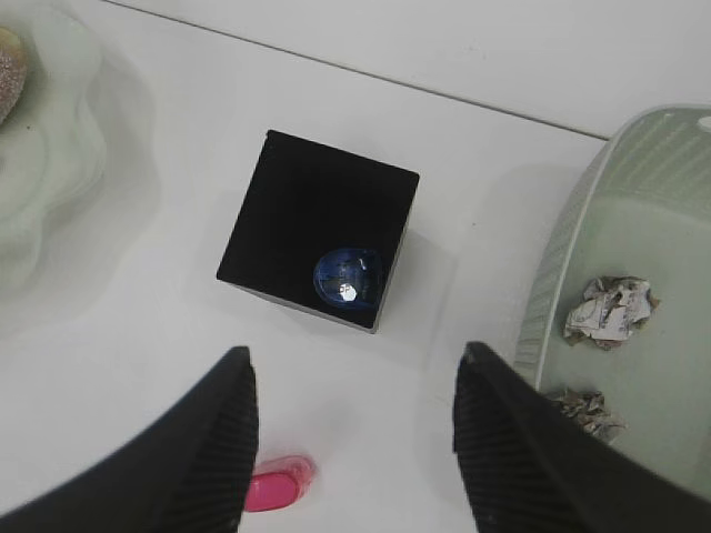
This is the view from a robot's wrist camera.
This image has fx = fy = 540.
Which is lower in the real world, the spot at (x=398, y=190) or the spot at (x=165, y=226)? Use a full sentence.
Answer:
The one that's lower is the spot at (x=165, y=226).
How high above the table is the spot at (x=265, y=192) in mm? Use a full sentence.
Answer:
Relative to the table, the height of the spot at (x=265, y=192) is 106 millimeters.
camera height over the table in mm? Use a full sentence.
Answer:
The camera is 339 millimeters above the table.
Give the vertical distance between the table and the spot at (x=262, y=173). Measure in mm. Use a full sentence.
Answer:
The spot at (x=262, y=173) is 105 millimeters above the table.
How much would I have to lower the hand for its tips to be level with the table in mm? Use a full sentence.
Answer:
To bring its tips level with the table, the hand must descend 216 millimeters.
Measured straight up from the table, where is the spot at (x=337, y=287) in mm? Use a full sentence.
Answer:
Measured up from the table, the spot at (x=337, y=287) is at 116 millimeters.
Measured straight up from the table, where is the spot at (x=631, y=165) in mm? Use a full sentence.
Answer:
The spot at (x=631, y=165) is 34 millimeters above the table.
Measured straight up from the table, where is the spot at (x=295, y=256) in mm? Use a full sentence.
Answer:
Relative to the table, the height of the spot at (x=295, y=256) is 111 millimeters.
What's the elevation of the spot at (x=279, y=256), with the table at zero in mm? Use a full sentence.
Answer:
Measured up from the table, the spot at (x=279, y=256) is at 110 millimeters.
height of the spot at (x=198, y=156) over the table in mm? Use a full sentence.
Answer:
Relative to the table, the height of the spot at (x=198, y=156) is 0 millimeters.
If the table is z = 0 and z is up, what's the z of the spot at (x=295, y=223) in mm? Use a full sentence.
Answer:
Relative to the table, the height of the spot at (x=295, y=223) is 110 millimeters.
